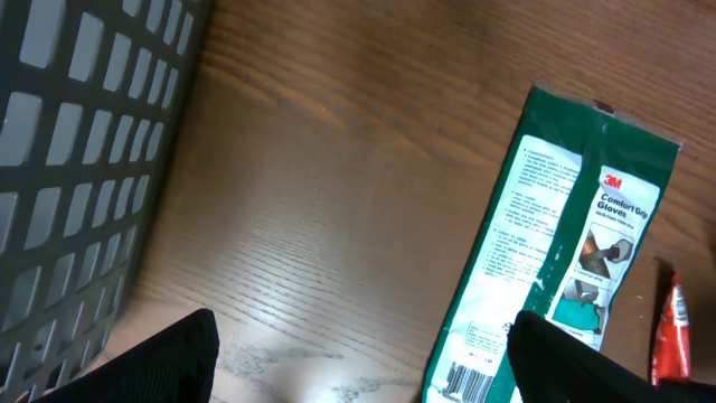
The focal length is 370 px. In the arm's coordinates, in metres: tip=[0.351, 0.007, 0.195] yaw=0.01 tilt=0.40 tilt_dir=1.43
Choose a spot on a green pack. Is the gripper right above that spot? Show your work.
Green pack: at (559, 258)
Going straight down, the gripper lands at: (344, 226)
Offset right in the picture ~ 0.173 m
Offset up in the picture ~ -0.024 m
Picture right, in the arm's axes = (cos(yaw), sin(yaw)) = (cos(0.01), sin(0.01)) = (1.000, 0.010)
Picture up, in the arm's axes = (-sin(yaw), cos(yaw)) = (-0.010, 1.000)
Move = offset right * picture right + offset up * picture up = 0.173 * (1.000, 0.010) + (-0.024) * (-0.010, 1.000) = (0.173, -0.022) m
Goal = tip + move = (0.351, 0.007) + (0.173, -0.022) = (0.524, -0.015) m
Distance to move = sqrt(0.173**2 + (-0.022)**2) = 0.174 m
Lined up (within 0.02 m)? 0.174 >= 0.02, so no
